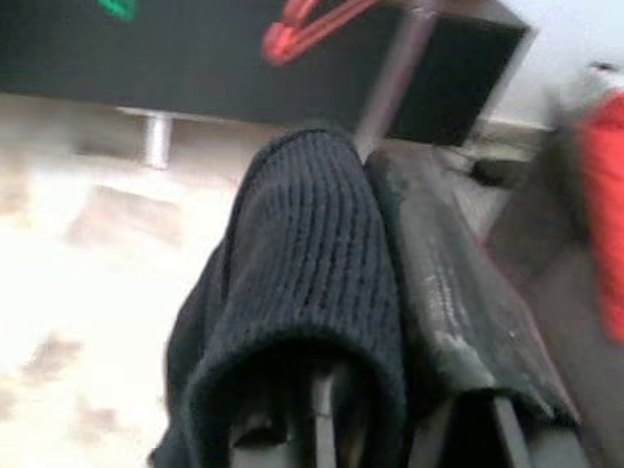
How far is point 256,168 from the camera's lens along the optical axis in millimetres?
88

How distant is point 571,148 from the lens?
93.2 centimetres

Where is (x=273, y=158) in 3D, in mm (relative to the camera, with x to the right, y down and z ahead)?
(-6, -12, 84)

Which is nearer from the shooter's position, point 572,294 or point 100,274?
point 572,294

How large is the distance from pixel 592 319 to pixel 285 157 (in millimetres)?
909

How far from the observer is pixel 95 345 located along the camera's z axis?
3.191 ft

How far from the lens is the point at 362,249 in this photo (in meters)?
0.067

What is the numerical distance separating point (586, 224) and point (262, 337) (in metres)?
0.949

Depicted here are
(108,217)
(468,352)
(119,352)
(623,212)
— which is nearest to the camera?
(468,352)

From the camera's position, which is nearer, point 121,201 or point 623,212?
point 623,212

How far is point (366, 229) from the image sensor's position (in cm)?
6.7

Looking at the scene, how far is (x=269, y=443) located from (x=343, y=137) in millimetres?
47

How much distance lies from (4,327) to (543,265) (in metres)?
0.968

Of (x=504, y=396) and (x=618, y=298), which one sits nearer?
(x=504, y=396)

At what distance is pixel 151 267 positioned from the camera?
1.128 metres

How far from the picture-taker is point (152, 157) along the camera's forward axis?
4.355 feet

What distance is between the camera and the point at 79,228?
1.147 metres

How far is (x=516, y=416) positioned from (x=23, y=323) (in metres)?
1.049

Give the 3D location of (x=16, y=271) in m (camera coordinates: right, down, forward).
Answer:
(-0.575, 0.074, 1.028)

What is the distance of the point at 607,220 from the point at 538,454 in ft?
2.777

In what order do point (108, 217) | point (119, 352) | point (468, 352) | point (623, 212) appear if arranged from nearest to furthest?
point (468, 352), point (623, 212), point (119, 352), point (108, 217)

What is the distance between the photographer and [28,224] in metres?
1.117

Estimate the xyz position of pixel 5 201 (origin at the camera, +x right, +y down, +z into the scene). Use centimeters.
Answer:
(-66.8, -7.1, 114.4)
